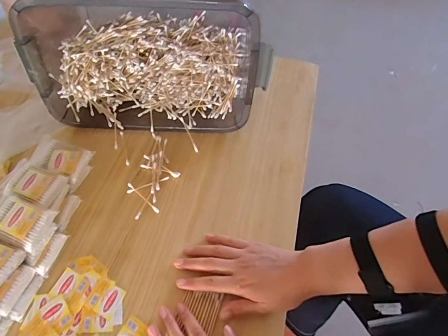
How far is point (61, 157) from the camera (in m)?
0.53
